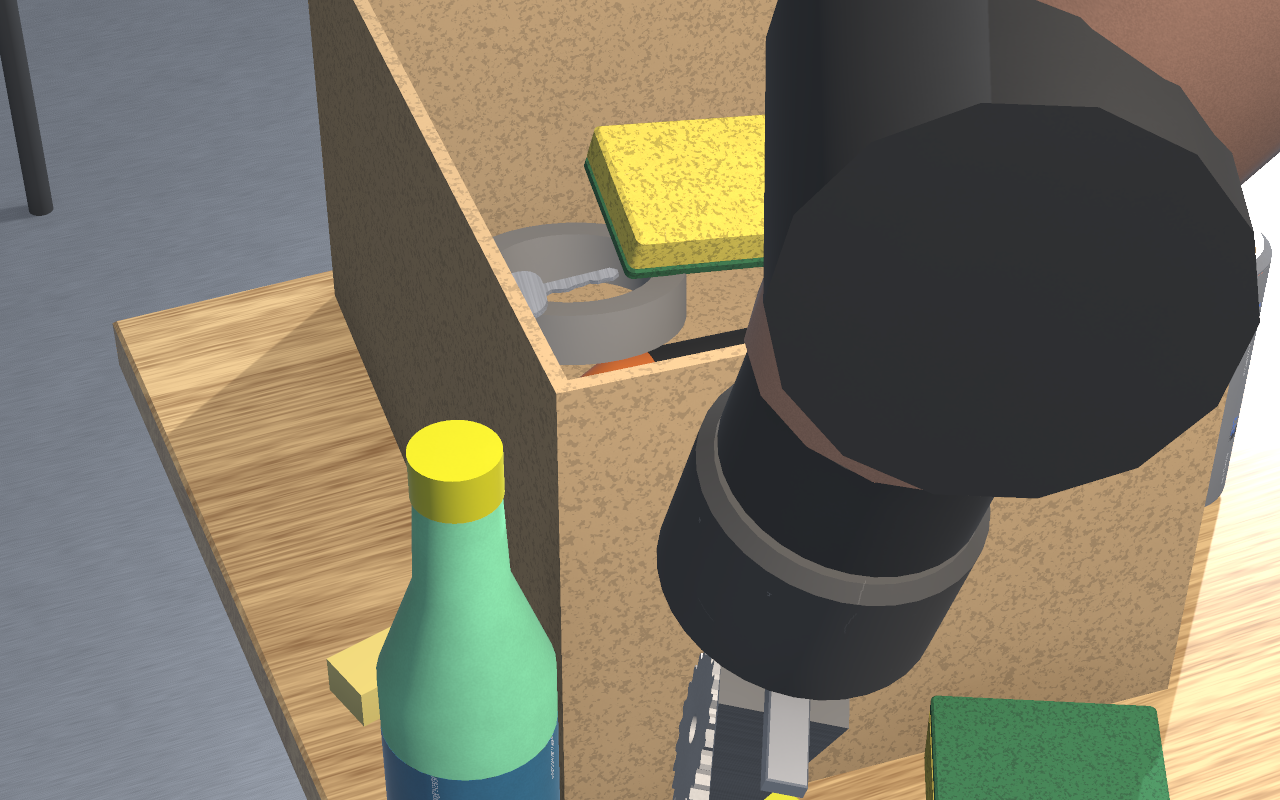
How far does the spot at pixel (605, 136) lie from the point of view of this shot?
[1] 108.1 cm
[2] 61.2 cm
1
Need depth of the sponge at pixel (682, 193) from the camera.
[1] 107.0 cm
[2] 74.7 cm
1
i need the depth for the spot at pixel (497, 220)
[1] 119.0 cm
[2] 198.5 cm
1
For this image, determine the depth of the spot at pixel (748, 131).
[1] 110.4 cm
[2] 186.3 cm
1
